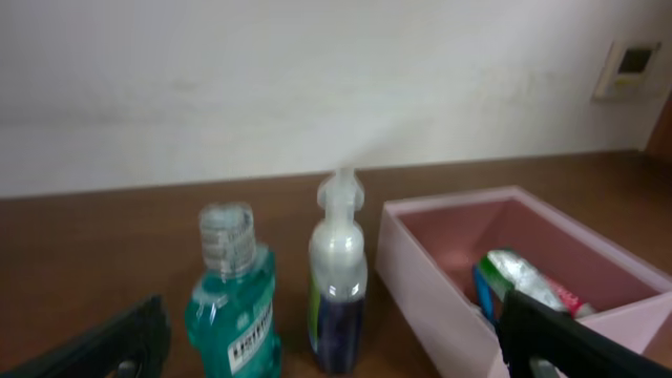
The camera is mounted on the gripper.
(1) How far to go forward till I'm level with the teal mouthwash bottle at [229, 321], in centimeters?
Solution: 7.5 cm
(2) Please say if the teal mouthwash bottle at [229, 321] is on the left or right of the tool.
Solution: left
